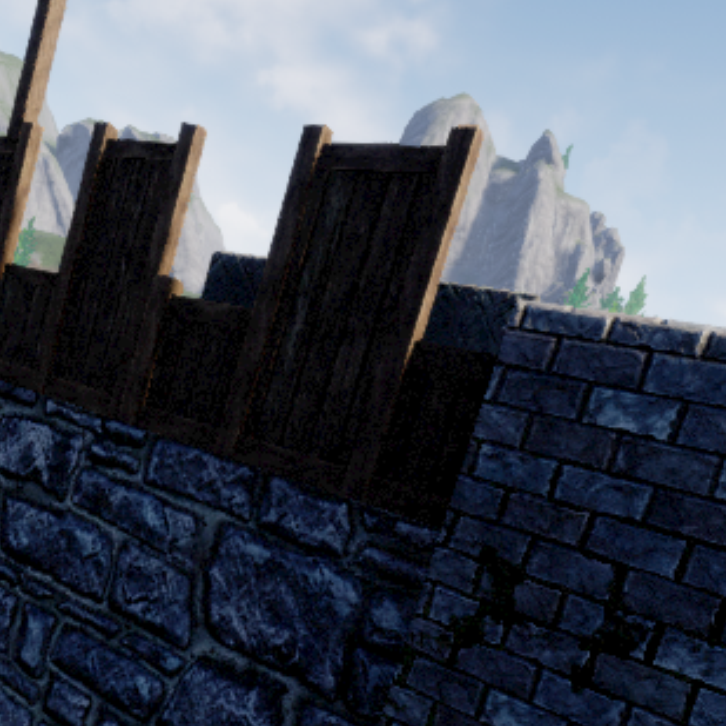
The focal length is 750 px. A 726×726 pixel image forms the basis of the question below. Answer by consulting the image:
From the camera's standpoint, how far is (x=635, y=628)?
345 centimetres

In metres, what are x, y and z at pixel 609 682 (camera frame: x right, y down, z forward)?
(1.08, 1.44, 3.44)

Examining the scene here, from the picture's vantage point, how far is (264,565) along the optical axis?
4810 millimetres

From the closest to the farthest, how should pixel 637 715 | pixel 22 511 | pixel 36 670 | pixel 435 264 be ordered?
1. pixel 637 715
2. pixel 435 264
3. pixel 36 670
4. pixel 22 511

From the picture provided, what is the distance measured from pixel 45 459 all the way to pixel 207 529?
5.88 ft

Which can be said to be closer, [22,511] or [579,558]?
[579,558]

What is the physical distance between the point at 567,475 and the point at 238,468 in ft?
7.29

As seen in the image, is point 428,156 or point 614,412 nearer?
point 614,412

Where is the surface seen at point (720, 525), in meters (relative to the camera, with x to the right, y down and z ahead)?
(1.45, 0.71, 3.43)

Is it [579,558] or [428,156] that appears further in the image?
[428,156]

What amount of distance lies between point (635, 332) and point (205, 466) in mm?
2807

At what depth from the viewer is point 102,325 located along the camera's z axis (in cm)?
579

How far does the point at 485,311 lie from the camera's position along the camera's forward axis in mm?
8618

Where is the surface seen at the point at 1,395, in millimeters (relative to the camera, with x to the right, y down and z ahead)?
(-3199, 264, 6243)

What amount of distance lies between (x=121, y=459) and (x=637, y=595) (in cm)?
366

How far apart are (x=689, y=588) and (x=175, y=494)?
10.7ft

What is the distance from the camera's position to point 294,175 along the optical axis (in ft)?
17.1

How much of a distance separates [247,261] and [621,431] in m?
7.13

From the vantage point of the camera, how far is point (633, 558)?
3529 millimetres

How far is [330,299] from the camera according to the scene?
497 cm

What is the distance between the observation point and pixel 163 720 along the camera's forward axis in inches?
192

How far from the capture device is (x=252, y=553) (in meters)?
4.86

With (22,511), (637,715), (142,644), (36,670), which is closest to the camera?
(637,715)
